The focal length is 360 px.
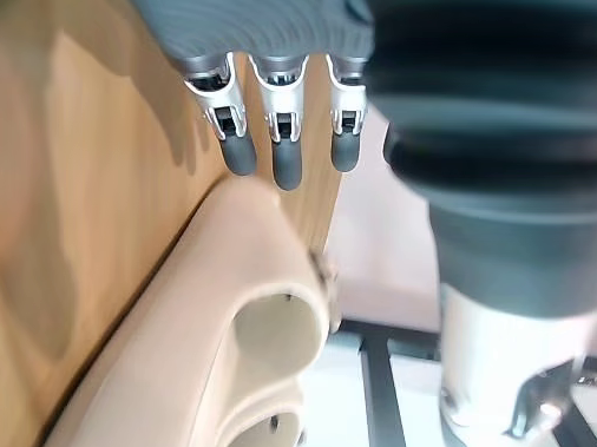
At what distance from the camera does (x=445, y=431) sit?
8.9cm

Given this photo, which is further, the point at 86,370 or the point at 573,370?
the point at 86,370

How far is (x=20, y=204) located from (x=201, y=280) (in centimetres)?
7.0

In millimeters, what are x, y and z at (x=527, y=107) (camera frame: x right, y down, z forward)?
(28, -14, 43)

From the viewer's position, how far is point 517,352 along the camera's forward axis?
2.49 inches

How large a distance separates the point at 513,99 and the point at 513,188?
12 mm

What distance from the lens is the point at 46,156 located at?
6.4 cm

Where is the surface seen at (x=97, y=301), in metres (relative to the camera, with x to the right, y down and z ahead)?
(-0.051, 0.020, 0.091)

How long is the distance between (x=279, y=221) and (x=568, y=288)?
13.6 cm

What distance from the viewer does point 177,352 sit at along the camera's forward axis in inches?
4.19

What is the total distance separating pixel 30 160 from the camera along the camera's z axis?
6.0 centimetres

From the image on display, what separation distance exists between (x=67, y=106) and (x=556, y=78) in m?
0.077

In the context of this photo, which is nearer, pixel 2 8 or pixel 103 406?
pixel 2 8

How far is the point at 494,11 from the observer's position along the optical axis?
0.122 ft

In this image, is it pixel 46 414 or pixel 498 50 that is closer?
pixel 498 50

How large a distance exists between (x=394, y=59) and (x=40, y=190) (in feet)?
0.203

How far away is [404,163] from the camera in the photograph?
0.203ft

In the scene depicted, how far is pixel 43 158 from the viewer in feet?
0.208

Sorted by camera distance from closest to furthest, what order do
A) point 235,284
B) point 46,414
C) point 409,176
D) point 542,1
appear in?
1. point 542,1
2. point 409,176
3. point 46,414
4. point 235,284

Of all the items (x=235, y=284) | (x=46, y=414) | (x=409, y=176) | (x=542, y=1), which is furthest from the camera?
(x=235, y=284)

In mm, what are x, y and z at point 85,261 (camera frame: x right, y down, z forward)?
(-48, 9, 80)

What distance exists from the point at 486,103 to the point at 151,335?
10.5 centimetres

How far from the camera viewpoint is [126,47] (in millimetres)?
78
